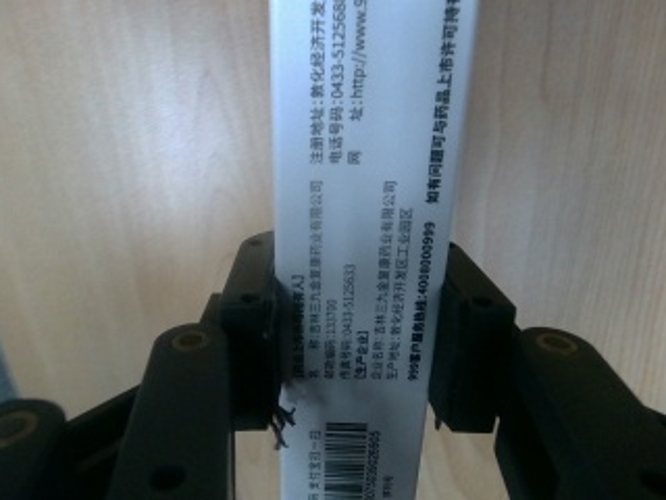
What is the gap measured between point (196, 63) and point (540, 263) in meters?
0.17

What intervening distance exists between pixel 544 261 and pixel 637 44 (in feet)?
0.29

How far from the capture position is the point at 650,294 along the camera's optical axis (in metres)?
0.21

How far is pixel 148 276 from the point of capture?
205mm

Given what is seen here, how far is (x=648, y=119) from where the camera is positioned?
0.18 m

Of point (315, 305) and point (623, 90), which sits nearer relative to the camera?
point (315, 305)

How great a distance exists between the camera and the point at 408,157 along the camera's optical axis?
7.3cm

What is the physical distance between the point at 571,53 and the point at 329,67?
0.14 m

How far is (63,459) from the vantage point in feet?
0.18

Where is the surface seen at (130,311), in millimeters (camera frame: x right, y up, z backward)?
(-98, -30, -212)

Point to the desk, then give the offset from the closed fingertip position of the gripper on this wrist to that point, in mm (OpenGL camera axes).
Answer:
(88, 157), offset (-104, 45, -70)

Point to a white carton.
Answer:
(371, 209)

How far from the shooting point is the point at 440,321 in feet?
0.28

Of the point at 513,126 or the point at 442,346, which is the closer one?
the point at 442,346

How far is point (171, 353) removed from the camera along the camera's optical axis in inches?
2.61

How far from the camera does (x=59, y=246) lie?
19.8 cm

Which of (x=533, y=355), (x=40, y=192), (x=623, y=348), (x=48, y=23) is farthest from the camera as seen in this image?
(x=623, y=348)

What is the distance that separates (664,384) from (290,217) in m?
0.24

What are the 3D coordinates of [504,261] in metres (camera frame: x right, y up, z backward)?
(0.075, -0.005, -0.205)
